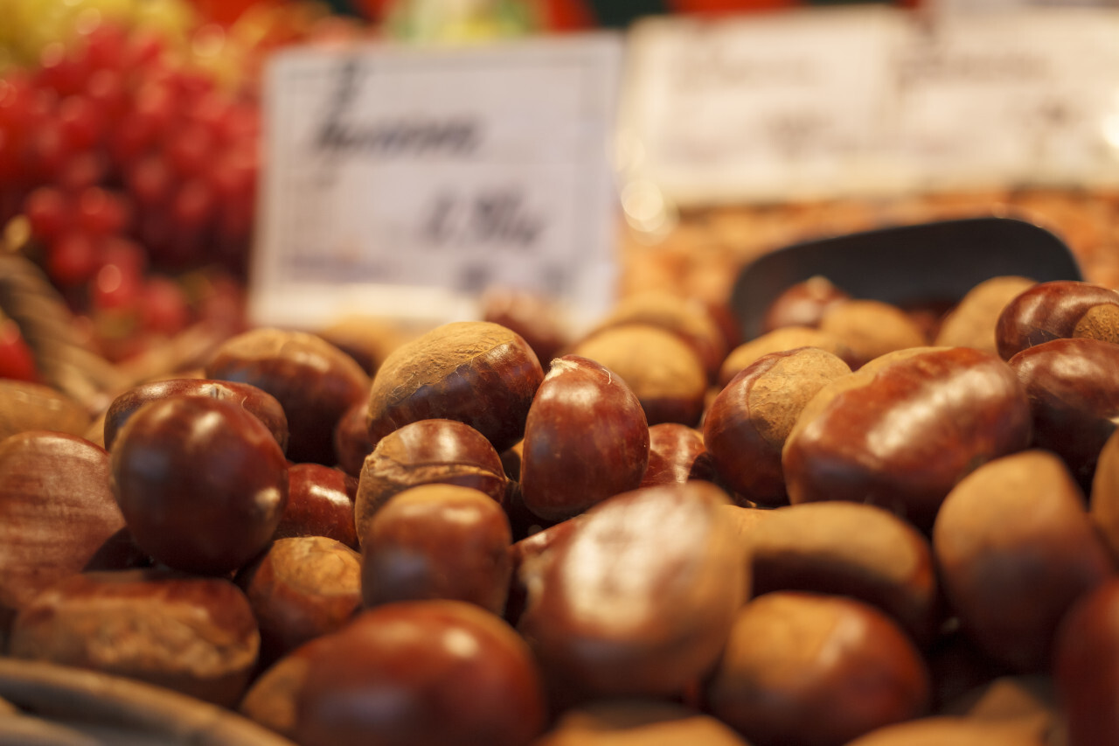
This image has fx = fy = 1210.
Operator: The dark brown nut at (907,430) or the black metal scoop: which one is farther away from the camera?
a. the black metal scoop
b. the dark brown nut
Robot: a
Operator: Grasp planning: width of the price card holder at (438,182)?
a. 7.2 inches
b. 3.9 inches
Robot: b
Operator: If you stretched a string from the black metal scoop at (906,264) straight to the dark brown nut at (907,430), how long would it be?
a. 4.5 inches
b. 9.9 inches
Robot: a
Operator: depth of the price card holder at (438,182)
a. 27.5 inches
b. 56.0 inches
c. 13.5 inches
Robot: c
